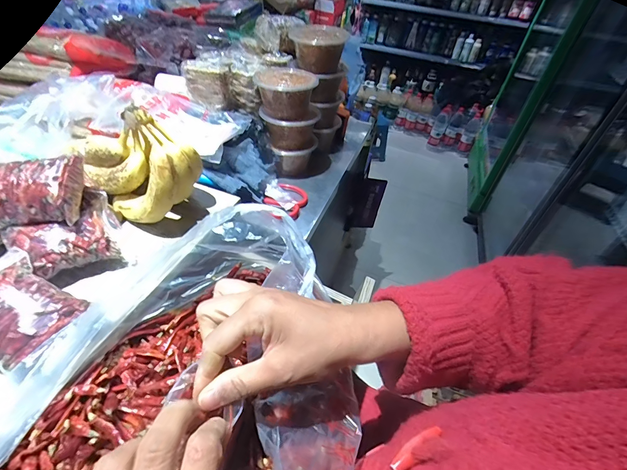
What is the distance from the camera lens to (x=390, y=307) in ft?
0.91

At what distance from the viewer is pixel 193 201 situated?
19.12 inches

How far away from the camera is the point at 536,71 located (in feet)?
6.69

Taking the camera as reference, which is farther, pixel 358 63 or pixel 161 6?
pixel 161 6

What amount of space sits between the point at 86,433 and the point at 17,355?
87mm

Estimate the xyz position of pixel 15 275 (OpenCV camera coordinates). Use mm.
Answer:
(-276, 38, 300)

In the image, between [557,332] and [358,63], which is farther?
[358,63]

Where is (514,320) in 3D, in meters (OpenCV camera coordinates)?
(0.176, 0.075, 0.284)

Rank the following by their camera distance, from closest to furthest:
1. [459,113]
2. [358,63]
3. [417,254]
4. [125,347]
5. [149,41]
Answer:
[125,347]
[149,41]
[358,63]
[417,254]
[459,113]

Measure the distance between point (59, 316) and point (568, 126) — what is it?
8.562 ft

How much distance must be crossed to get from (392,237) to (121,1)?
7.123ft

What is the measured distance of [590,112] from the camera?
1.88m

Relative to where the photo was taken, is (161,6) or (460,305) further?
(161,6)

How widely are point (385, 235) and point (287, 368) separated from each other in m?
1.53

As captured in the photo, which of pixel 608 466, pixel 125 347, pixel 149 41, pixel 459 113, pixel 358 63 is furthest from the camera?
pixel 459 113

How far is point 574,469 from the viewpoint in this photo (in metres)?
0.17

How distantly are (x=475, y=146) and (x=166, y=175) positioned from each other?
7.723 feet

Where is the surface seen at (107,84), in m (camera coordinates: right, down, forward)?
(-0.357, -0.262, 0.564)

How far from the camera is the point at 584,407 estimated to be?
0.19 meters

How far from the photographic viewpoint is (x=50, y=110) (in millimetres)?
489

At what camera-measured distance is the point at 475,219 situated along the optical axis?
178.2cm

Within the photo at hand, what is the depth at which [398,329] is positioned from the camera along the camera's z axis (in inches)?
10.18

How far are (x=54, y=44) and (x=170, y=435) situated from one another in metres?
0.81
